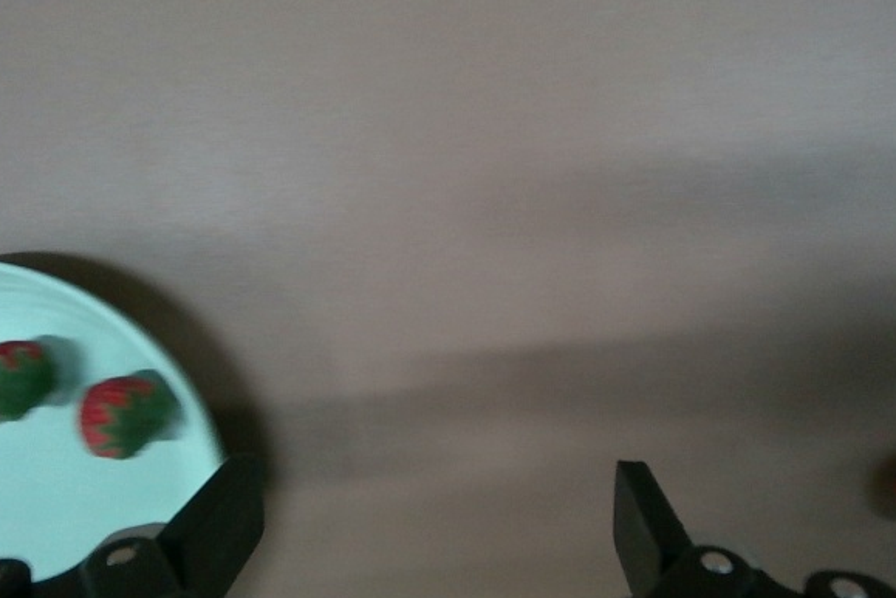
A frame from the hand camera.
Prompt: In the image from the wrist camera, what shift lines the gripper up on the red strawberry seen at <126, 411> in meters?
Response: Left 0.123m, then up 0.002m.

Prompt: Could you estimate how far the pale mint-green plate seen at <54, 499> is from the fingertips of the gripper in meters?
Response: 0.200m.

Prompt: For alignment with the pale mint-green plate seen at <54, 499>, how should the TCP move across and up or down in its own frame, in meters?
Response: Left 0.173m, then down 0.047m.

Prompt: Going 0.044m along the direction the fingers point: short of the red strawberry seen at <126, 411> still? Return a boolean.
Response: True

